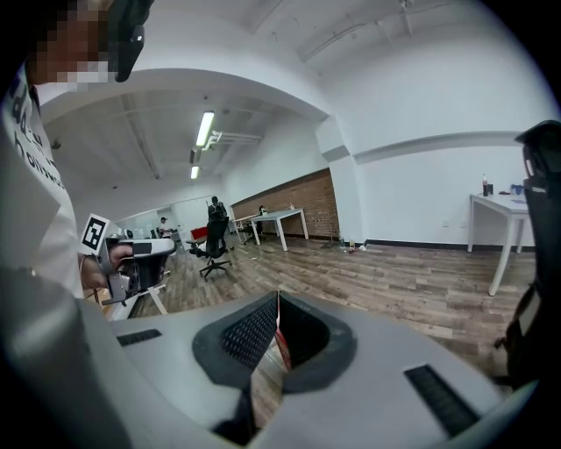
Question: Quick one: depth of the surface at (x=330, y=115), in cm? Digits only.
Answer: 156.0

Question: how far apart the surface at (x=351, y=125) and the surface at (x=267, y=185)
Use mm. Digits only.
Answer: 2468

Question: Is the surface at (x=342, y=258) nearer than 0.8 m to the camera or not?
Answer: no

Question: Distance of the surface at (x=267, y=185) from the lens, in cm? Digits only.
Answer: 355.6

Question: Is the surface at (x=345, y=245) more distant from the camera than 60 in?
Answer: yes

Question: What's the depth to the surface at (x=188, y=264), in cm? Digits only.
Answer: 304.7

